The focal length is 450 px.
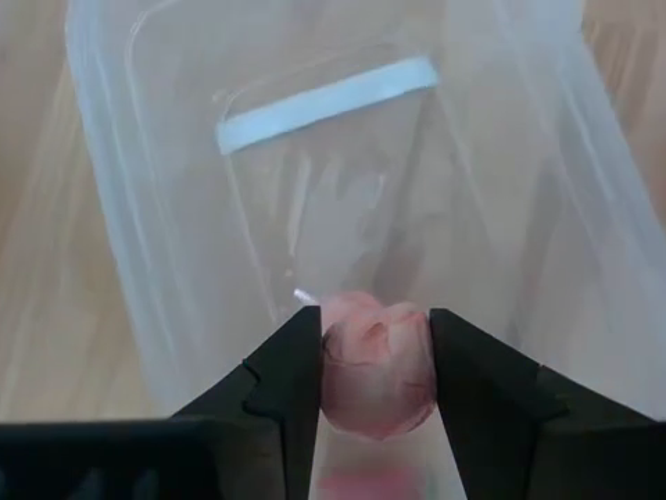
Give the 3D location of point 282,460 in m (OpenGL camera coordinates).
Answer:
(-0.007, -0.029, -0.062)

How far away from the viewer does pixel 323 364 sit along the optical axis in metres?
0.09

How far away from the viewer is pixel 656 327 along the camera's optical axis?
14.4cm

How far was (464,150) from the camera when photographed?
15.7 cm

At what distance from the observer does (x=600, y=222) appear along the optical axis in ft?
0.49

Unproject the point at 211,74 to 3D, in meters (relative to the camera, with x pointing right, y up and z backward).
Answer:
(-0.046, 0.066, -0.170)

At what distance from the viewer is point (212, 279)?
16.1 cm

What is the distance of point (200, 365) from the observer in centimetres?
15.8

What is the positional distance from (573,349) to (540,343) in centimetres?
1.1

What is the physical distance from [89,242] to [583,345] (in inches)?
7.00

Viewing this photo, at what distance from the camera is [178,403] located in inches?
6.20

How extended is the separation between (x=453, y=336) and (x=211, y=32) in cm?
14.8

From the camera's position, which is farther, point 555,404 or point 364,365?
point 364,365

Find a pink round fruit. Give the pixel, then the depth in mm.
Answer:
(375, 367), 95 mm

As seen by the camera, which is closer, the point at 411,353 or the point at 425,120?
the point at 411,353

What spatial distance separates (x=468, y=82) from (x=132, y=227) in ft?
0.43

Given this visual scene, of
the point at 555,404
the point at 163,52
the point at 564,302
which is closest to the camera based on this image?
the point at 555,404

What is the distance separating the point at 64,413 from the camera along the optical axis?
0.16m
